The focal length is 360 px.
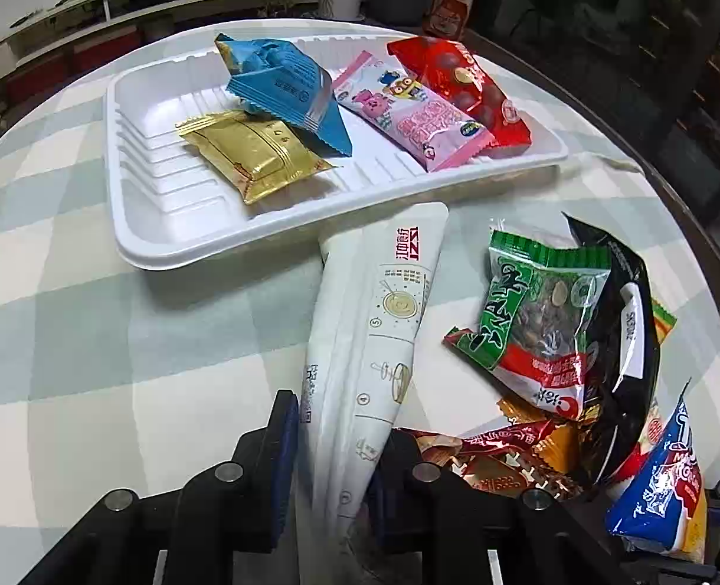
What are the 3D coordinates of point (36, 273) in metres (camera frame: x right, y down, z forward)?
(-0.166, -0.013, 0.132)

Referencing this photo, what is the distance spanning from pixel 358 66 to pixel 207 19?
1923 mm

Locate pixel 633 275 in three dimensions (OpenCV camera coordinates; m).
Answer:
(0.132, -0.010, 0.138)

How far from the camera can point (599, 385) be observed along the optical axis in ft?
0.416

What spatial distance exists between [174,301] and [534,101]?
380mm

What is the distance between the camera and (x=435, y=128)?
21.7 centimetres

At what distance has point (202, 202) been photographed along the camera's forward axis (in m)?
0.175

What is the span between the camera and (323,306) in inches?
4.91

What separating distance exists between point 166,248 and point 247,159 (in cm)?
7.4

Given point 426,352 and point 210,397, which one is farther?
point 426,352

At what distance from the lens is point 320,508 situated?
8.4cm

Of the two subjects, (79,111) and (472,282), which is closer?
(472,282)

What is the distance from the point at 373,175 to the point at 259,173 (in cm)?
7.2

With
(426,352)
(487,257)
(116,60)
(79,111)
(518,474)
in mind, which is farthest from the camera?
(116,60)

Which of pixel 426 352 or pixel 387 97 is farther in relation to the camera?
pixel 387 97

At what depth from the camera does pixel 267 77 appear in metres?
0.167

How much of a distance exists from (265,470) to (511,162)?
20.2 cm

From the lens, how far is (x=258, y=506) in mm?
66

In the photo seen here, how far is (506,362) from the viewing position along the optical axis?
0.141 m

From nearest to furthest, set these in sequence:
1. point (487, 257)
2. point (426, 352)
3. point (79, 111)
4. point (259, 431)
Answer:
point (259, 431)
point (426, 352)
point (487, 257)
point (79, 111)

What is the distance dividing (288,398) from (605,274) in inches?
6.04

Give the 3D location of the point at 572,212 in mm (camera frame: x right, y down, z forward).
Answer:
(149, -57, 219)

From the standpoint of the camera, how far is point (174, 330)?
0.437ft
